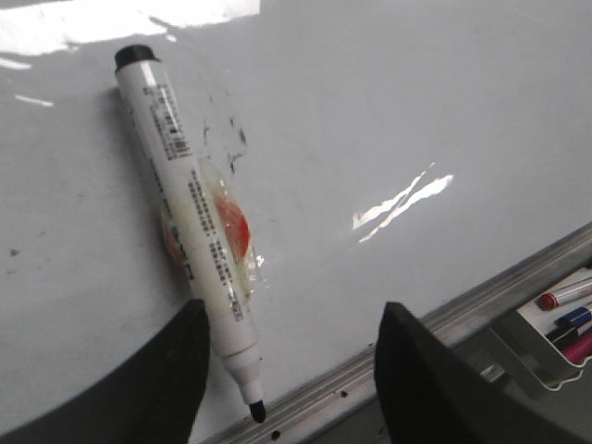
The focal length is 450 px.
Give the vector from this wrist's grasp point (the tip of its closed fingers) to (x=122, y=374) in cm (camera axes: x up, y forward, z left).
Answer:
(0.4, -3.8, 2.9)

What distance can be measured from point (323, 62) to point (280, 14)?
28 mm

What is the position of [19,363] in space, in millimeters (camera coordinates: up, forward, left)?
(-51, 146, 88)

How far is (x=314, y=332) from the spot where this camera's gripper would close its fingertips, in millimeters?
81

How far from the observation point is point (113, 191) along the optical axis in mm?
163

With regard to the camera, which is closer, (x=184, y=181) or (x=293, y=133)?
(x=184, y=181)

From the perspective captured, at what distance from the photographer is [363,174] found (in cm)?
21.3

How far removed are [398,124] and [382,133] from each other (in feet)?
0.037

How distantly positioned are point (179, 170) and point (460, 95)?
0.162 m

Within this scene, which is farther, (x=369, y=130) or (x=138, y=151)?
(x=369, y=130)

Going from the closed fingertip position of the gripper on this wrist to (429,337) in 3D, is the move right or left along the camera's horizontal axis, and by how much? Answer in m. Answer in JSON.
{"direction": "right", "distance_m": 0.028}

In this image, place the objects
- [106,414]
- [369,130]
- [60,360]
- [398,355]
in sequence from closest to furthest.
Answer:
[106,414] → [398,355] → [60,360] → [369,130]

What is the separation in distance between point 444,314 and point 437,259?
0.027m

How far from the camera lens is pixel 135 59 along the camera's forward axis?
156mm

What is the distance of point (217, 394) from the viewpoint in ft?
0.570

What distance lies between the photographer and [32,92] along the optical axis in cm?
15.5

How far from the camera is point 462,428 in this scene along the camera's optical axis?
67mm

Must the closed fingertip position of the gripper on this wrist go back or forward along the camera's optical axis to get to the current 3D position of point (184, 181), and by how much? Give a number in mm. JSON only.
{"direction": "forward", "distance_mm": 42}

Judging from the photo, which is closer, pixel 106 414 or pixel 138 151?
pixel 106 414

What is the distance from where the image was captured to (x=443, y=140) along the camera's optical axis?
23.7cm

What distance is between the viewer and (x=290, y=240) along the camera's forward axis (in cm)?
19.3

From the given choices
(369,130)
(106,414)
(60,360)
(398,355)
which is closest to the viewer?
(106,414)

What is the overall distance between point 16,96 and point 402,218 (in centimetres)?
16.5

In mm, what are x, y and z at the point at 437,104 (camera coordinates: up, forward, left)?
(52, 238, -74)

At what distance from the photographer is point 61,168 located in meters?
0.157

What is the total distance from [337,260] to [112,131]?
105mm

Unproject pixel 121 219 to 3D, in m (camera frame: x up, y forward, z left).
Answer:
(-0.006, 0.163, 0.062)
